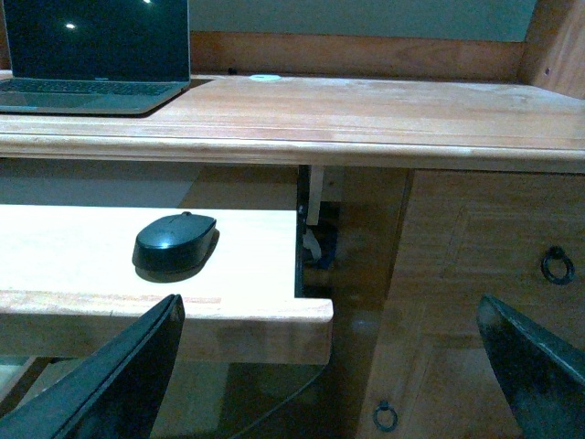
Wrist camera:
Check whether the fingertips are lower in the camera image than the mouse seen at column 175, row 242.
yes

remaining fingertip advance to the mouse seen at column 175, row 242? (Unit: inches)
6.7 in

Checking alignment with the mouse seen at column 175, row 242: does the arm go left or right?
left

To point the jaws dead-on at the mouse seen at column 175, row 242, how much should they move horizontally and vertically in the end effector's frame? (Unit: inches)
left 4.1 in, down 3.6 in

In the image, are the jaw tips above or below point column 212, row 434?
above

